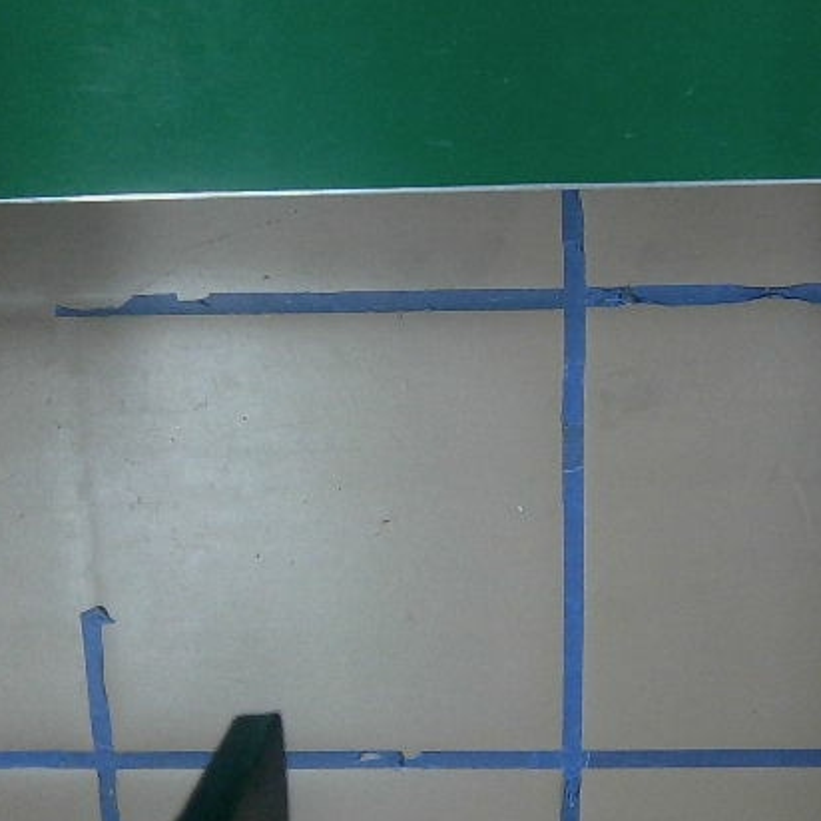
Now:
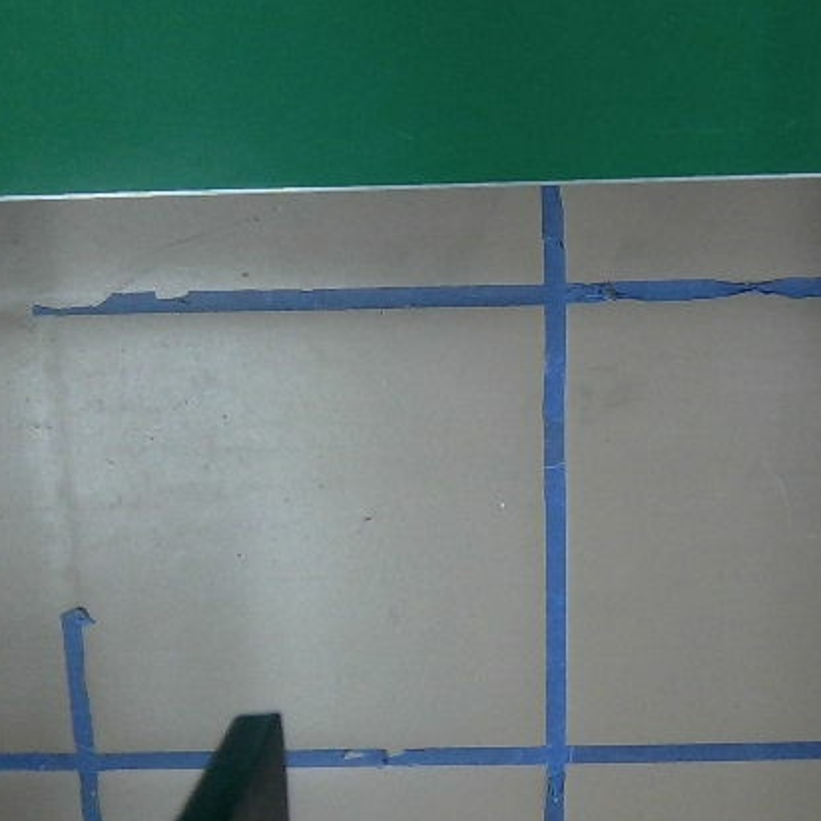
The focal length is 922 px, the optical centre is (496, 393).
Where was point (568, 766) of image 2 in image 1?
[585, 770]
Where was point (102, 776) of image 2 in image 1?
[120, 774]
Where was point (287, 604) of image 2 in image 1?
[305, 606]
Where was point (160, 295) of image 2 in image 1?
[181, 297]
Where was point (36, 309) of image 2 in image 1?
[59, 310]
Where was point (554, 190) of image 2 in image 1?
[574, 194]
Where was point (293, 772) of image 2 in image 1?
[307, 773]
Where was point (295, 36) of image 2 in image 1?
[319, 40]
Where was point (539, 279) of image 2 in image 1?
[559, 283]
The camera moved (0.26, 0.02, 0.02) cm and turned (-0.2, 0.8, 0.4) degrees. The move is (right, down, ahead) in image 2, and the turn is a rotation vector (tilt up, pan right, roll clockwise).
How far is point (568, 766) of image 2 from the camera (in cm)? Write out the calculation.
Same point in image 1: (585, 770)
Lens distortion: small
Without the rotation = (585, 770) rotated by (0.2, -0.8, -0.4) degrees = (575, 765)
Disparity in x = 575 - 568 = 7 px, too small to triangulate
Depth by eye ≈ 48.6 cm
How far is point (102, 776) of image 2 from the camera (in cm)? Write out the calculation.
Same point in image 1: (120, 774)
Lens distortion: small
Without the rotation = (120, 774) rotated by (0.2, -0.8, -0.4) degrees = (108, 775)
Disparity in x = 108 - 102 = 6 px, too small to triangulate
Depth by eye ≈ 49.0 cm
